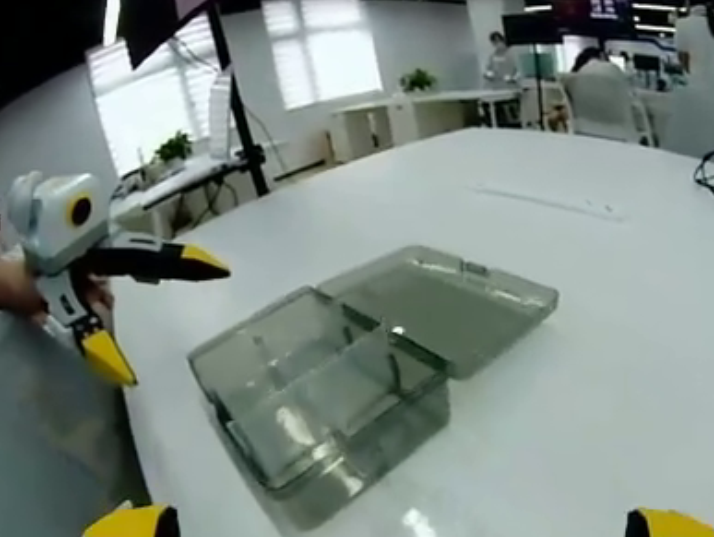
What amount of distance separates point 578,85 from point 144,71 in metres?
4.562

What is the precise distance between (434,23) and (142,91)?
14.041 ft

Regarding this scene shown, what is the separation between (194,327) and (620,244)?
1.608 feet

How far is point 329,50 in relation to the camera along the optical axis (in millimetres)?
4829

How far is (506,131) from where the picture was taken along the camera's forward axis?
1.132m

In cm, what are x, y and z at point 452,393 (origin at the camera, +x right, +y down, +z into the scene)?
(6.2, 8.1, 24.0)

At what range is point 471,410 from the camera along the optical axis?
223 mm

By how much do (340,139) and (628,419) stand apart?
5.080m

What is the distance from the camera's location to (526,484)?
0.166 metres

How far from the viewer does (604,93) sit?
1586mm

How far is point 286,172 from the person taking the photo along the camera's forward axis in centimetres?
504.8

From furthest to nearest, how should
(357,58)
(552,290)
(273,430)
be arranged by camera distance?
(357,58) → (552,290) → (273,430)

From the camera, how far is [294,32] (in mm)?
4533

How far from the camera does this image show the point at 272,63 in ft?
14.927

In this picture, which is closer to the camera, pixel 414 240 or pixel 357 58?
pixel 414 240

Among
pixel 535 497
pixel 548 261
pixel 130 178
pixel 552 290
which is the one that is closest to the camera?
pixel 535 497

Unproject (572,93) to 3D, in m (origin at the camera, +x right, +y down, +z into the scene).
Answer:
(1.125, -1.028, 1.766)

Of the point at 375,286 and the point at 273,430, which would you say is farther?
the point at 375,286

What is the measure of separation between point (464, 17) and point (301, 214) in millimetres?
6508

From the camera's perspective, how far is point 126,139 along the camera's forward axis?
13.028 ft

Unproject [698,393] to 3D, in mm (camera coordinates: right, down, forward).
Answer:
(223, 72, 173)

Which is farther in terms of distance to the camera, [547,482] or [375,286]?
[375,286]

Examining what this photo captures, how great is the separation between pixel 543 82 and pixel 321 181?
3.435 m
